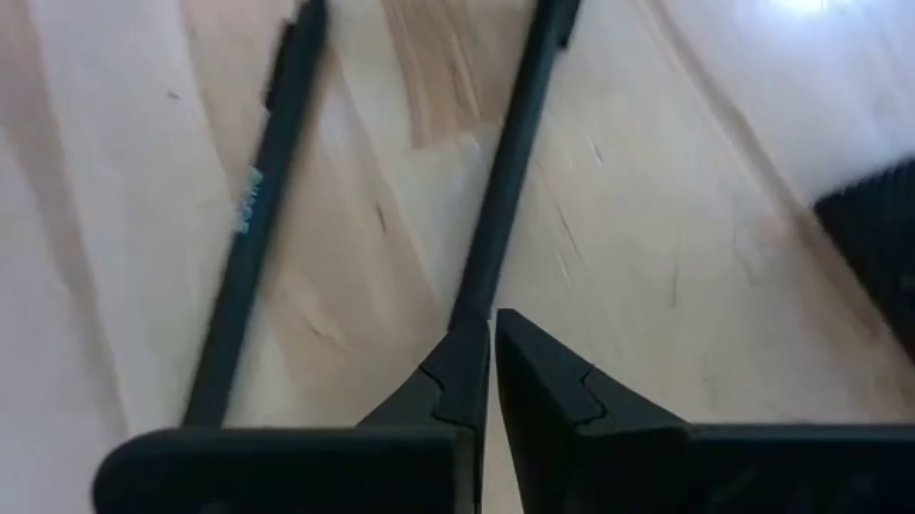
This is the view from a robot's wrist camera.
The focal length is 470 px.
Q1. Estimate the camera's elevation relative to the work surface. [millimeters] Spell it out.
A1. One hundred twenty-five millimetres

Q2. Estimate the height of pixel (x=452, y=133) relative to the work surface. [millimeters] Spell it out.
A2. Zero millimetres

